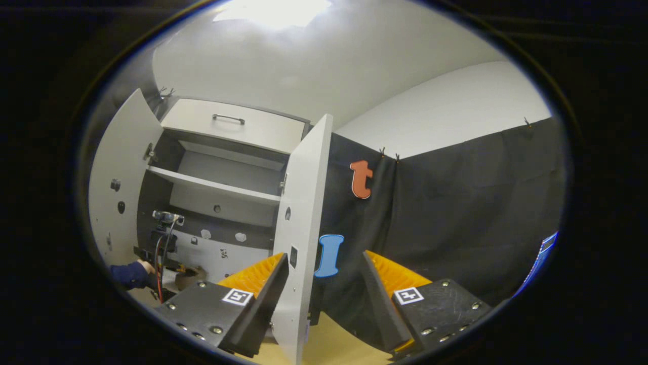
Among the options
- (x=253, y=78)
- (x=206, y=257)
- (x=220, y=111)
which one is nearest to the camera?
(x=220, y=111)

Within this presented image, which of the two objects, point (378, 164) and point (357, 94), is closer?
point (378, 164)

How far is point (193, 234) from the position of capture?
504 millimetres

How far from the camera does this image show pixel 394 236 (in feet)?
3.165

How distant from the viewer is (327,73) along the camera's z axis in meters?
1.391

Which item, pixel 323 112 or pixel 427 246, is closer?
pixel 427 246

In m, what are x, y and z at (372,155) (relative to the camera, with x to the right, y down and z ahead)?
(0.332, -0.240, 1.087)

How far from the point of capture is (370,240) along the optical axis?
92.6 cm

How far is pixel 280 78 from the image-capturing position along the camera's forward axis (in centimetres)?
145.9

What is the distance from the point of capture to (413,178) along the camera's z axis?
1.025m

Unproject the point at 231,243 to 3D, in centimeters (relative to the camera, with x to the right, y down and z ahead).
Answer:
(-40.3, 27.9, 58.1)

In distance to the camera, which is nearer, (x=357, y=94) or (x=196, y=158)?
(x=196, y=158)

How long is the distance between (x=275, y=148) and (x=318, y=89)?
1.706 meters

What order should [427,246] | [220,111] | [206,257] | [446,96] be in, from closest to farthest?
[220,111] < [206,257] < [427,246] < [446,96]

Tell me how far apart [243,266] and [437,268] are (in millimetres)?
1013

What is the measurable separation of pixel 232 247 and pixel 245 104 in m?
0.642

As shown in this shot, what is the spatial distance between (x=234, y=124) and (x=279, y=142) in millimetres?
163

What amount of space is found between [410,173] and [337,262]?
844 millimetres

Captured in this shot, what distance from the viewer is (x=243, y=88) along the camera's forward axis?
61.08 inches

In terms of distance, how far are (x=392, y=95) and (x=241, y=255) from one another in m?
2.285

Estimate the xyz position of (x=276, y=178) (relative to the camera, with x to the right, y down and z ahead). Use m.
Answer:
(-0.223, -0.042, 0.727)

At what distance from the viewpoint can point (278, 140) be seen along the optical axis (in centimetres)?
47.0

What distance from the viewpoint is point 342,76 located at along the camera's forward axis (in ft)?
4.695
